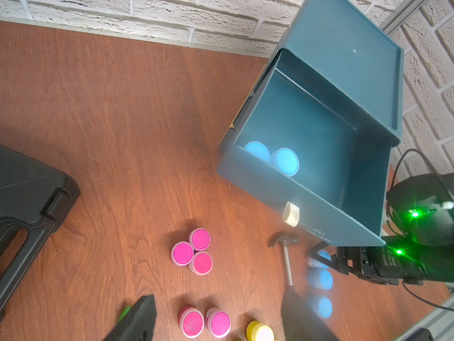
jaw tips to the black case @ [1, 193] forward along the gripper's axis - 141 millimeters
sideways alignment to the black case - left by 252 millimeters
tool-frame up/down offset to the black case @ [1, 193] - down by 24 millimeters
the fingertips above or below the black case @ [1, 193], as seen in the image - below
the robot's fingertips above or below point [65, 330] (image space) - above
